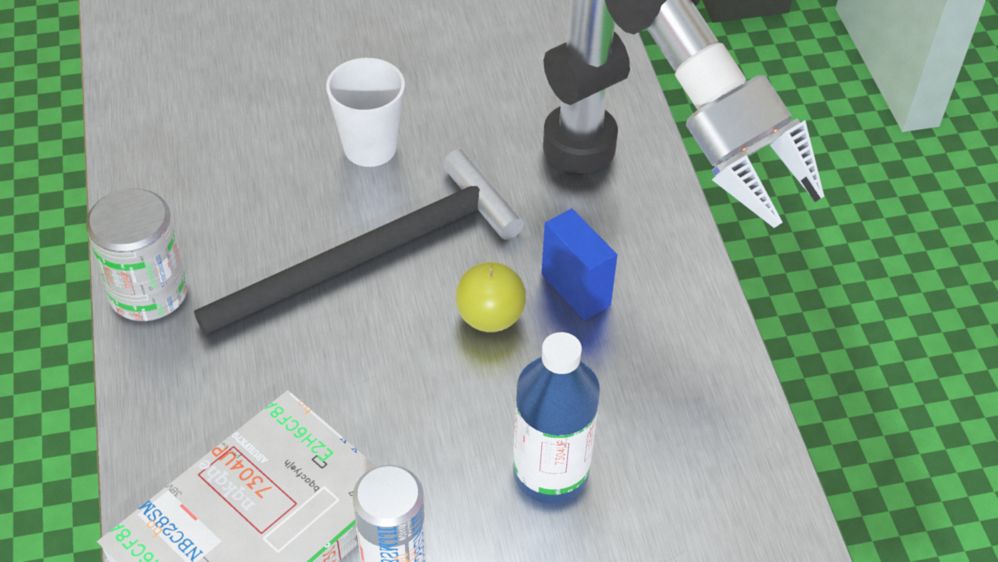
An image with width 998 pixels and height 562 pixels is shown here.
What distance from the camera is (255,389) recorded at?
127.9 centimetres

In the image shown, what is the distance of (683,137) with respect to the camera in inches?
99.83

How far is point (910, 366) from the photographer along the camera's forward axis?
7.313 ft

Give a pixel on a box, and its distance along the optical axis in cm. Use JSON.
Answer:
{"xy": [578, 264], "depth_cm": 128.8}

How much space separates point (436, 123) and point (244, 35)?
0.839ft

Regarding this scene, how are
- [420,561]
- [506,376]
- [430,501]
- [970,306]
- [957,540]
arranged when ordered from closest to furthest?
1. [420,561]
2. [430,501]
3. [506,376]
4. [957,540]
5. [970,306]

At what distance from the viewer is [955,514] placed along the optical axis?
2064 mm

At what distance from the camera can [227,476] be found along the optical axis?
3.887ft

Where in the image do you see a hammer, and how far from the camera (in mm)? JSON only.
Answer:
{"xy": [372, 244], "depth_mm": 1358}

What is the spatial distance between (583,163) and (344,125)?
24.3cm

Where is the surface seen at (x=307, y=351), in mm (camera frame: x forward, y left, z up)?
(1306, 176, -65)

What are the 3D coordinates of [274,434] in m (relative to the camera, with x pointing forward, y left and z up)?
(1.211, 0.192, -0.131)

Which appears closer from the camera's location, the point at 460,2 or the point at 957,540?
the point at 460,2

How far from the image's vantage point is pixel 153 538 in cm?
114.7

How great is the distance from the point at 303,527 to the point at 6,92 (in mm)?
1691

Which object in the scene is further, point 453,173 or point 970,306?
point 970,306

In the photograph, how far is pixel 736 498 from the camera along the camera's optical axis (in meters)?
1.217

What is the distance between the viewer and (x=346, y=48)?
1.564 metres

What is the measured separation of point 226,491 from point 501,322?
290 millimetres
